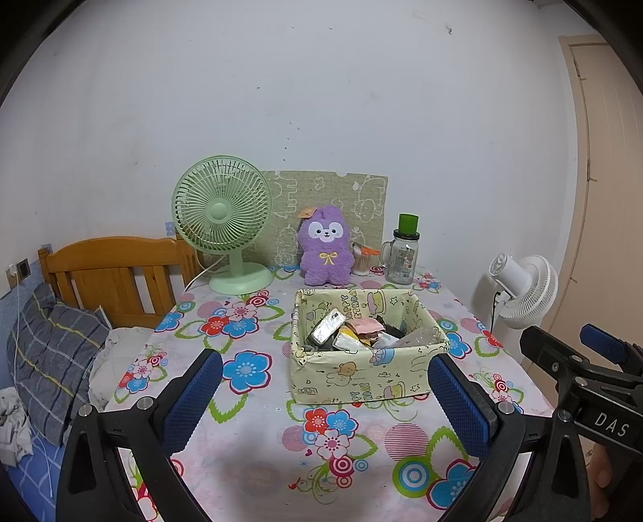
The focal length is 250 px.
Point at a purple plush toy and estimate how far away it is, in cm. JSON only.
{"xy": [326, 262], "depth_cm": 61.2}
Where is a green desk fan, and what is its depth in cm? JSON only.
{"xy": [222, 203], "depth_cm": 43.8}
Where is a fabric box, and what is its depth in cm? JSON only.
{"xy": [362, 376], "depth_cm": 27.2}
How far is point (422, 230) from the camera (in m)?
0.747
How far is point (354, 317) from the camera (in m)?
0.409
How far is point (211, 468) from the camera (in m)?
0.198
